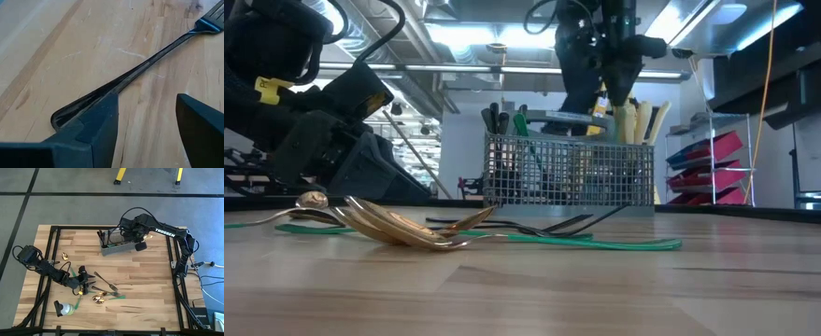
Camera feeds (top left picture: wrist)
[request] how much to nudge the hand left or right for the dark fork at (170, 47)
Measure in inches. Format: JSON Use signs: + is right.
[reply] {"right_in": 1.1}
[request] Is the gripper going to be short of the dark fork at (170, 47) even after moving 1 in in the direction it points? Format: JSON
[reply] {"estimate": true}
